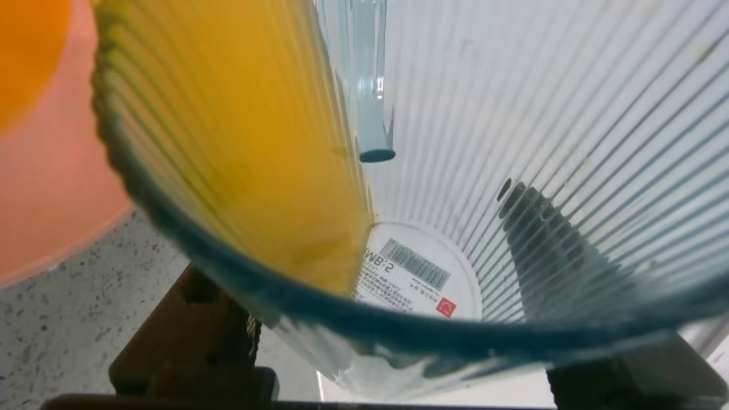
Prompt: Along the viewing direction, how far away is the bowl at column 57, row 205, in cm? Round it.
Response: About 9 cm

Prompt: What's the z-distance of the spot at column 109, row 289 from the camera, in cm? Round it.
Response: About 18 cm

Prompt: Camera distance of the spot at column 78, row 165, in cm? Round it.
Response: About 10 cm

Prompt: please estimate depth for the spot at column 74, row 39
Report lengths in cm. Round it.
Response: About 11 cm

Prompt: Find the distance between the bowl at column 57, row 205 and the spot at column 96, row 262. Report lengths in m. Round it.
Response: About 0.10 m

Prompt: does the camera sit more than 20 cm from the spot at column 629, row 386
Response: No

